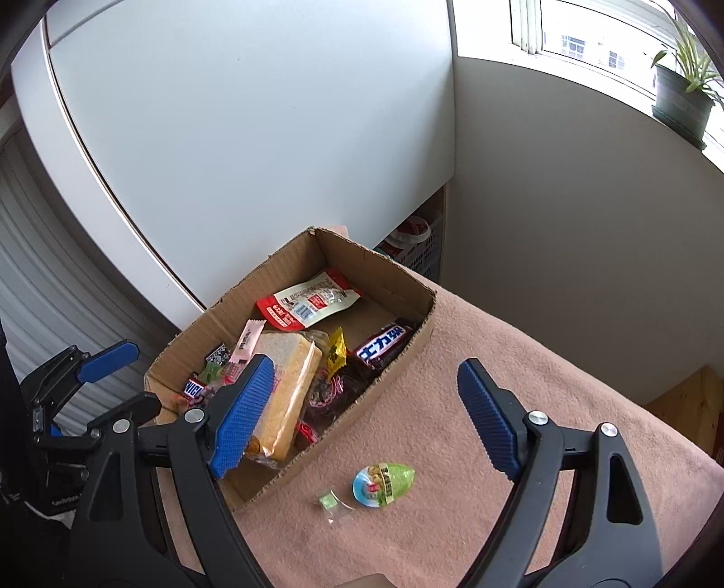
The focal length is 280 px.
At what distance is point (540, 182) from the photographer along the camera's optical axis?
473mm

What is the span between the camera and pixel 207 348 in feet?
0.83

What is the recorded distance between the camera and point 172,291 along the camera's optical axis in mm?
249

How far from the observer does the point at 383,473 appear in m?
0.17

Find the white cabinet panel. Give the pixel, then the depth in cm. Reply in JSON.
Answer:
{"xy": [254, 135], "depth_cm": 24.7}

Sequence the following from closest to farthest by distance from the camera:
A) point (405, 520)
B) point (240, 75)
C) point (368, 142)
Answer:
point (405, 520) → point (240, 75) → point (368, 142)

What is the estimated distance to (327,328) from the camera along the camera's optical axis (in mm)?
278

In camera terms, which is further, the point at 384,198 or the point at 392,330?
the point at 384,198

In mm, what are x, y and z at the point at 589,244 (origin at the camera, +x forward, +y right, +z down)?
(464, 508, -97)

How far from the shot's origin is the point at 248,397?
87 millimetres

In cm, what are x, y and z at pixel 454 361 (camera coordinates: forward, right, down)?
(23.7, 8.4, 6.8)

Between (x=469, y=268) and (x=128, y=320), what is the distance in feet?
2.82

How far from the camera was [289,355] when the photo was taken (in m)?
0.20

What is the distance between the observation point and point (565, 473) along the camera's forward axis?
0.489ft

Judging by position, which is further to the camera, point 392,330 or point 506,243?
point 506,243

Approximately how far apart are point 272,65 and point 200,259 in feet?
0.75

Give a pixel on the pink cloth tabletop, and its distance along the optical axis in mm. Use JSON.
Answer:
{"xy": [520, 353], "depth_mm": 228}

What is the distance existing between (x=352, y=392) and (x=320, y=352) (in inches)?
1.62

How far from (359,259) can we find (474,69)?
0.48m
